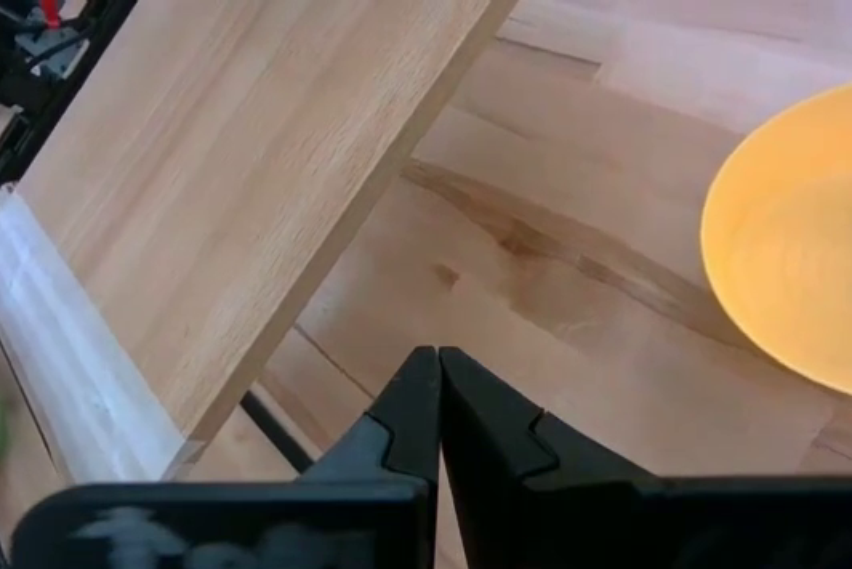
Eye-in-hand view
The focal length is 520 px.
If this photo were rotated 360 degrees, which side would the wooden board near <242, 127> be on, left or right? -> left
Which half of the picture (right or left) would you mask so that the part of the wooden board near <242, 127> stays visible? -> right
